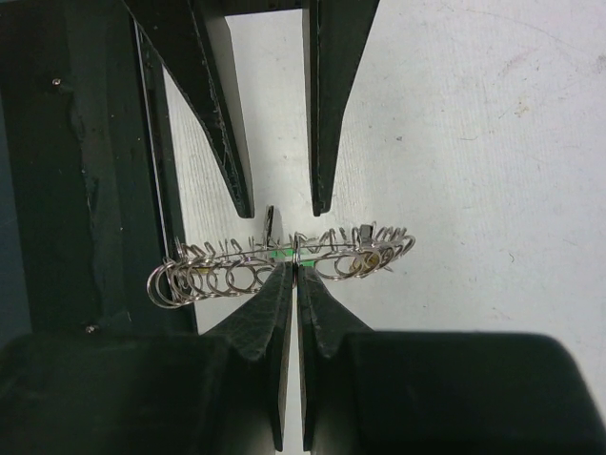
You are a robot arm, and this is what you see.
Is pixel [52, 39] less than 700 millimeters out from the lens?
Yes.
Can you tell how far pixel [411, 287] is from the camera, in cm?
Roughly 36.6 centimeters.
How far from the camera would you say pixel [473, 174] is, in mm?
Roughly 371 millimeters.
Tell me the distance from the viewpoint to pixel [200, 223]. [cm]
Roughly 36.5 centimeters.
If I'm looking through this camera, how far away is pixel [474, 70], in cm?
Roughly 37.3 centimeters.
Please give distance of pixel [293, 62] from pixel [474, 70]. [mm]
Roughly 182 millimeters.
